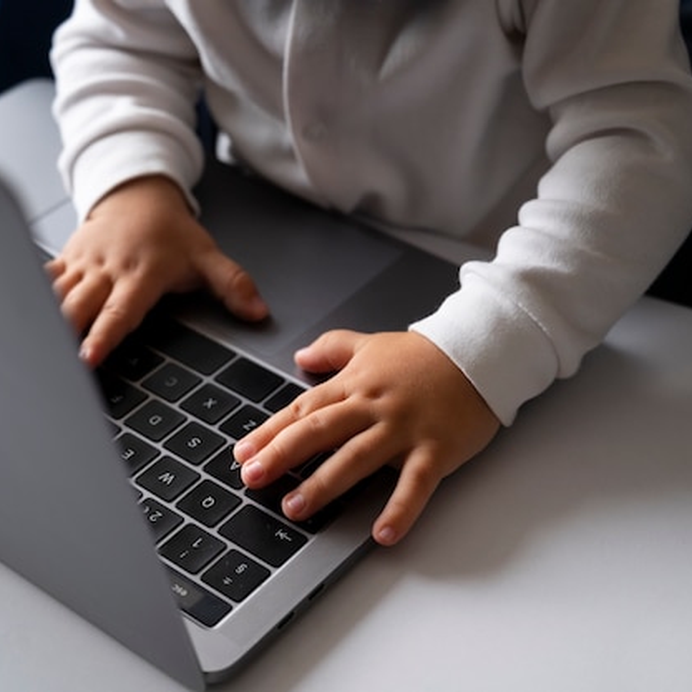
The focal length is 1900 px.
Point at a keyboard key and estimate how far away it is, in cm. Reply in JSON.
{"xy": [276, 503], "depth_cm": 68.2}
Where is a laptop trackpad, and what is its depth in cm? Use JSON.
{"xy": [286, 258], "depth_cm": 80.3}
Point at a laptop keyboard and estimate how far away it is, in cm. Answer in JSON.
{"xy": [198, 463], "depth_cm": 69.7}
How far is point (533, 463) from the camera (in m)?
0.703
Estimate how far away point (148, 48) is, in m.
0.876
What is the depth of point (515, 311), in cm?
72.2
